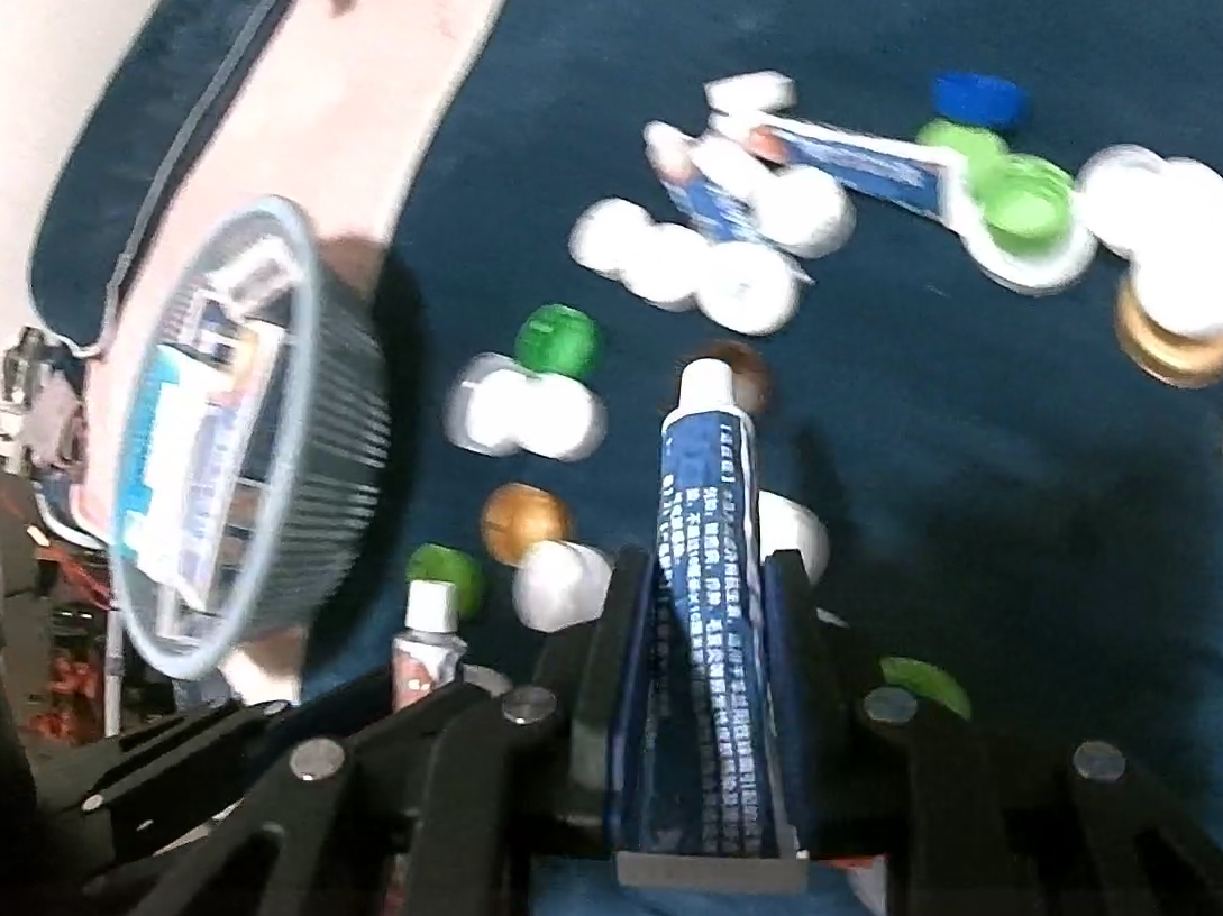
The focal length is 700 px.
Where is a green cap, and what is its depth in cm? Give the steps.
Position in the image: (557, 340)
Opposite edges: (552, 373), (564, 305)
Span in pixels = √((564 - 552)² + (373 - 305)²) = 69 px
Actual span ≈ 2.7 cm
Depth = focal length · actual span / span in pixels = 700 · 2.7 / 69 = 27.4 cm
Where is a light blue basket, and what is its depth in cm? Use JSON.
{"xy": [327, 391], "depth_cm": 24.3}
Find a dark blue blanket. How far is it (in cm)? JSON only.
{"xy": [1162, 624], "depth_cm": 15.2}
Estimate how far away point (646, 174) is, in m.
0.28
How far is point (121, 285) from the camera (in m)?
0.53
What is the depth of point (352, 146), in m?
0.42
